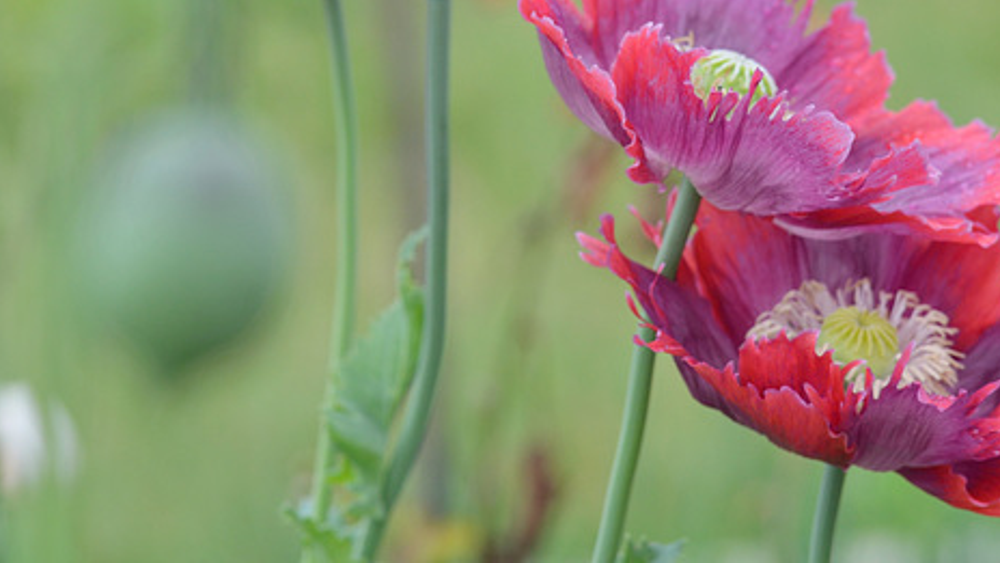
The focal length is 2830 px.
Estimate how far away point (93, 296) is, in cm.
36.7
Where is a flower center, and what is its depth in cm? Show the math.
Location: (869, 333)
Edge pixels: (761, 313), (960, 359)
Apparent span = sqrt((960 - 761)^2 + (359 - 313)^2) = 204 px
Real span ≈ 3.7 cm
Depth = focal length * real span / apparent span = 2830 * 3.7 / 204 = 51.3 cm
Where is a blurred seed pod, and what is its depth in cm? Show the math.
Location: (184, 238)
Edge pixels: (151, 361), (216, 111)
Apparent span = sqrt((216 - 151)^2 + (361 - 111)^2) = 258 px
Real span ≈ 3.4 cm
Depth = focal length * real span / apparent span = 2830 * 3.4 / 258 = 37.3 cm
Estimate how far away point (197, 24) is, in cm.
36.2
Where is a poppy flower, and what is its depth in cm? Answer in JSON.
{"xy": [895, 356], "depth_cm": 49.3}
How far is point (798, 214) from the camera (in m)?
0.478
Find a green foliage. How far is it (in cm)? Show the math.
Location: (367, 410)
Edge pixels: (324, 561), (423, 229)
Apparent span = sqrt((423 - 324)^2 + (561 - 229)^2) = 346 px
Real span ≈ 6.2 cm
Depth = focal length * real span / apparent span = 2830 * 6.2 / 346 = 50.7 cm
